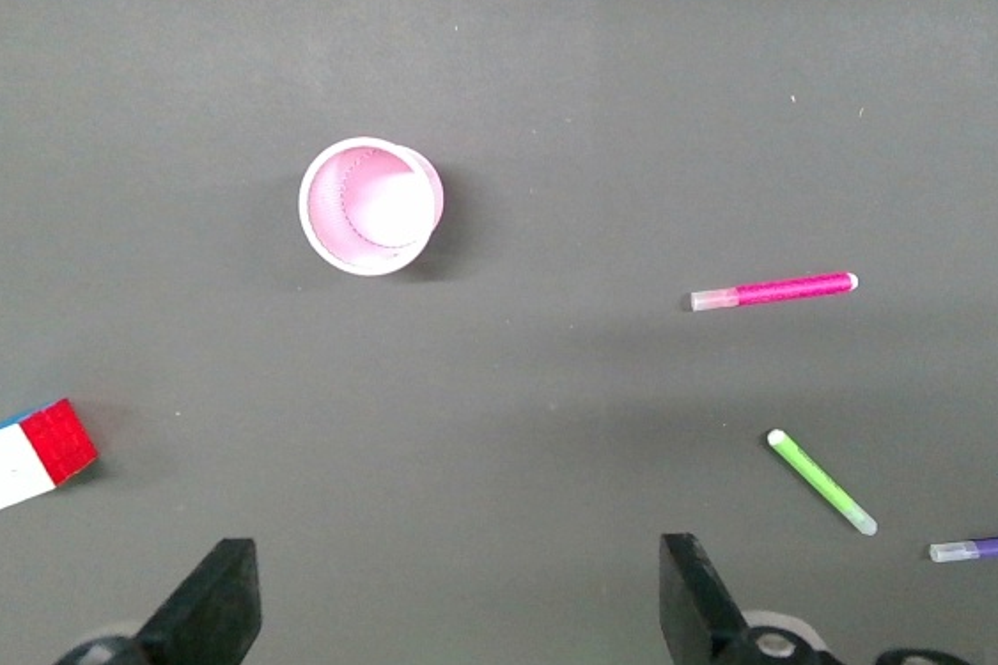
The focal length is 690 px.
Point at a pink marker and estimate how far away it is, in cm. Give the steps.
Position in the image: (841, 282)
Opposite edges: (690, 303), (856, 280)
Span in the image = √((856 - 690)² + (303 - 280)²) = 168 px
Real span ≈ 13.6 cm
Distance from the camera = focal length × real span / span in the image = 690 × 13.6 / 168 = 55.9 cm
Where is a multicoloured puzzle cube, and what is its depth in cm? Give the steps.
Position in the image: (29, 454)
Opposite edges: (7, 420), (46, 490)
Span in the image = √((46 - 7)² + (490 - 420)²) = 80 px
Real span ≈ 6.3 cm
Distance from the camera = focal length × real span / span in the image = 690 × 6.3 / 80 = 54.3 cm
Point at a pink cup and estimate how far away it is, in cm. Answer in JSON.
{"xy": [371, 197], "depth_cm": 54.3}
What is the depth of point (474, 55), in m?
0.52
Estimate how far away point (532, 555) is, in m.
0.62
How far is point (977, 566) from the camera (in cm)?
62.1
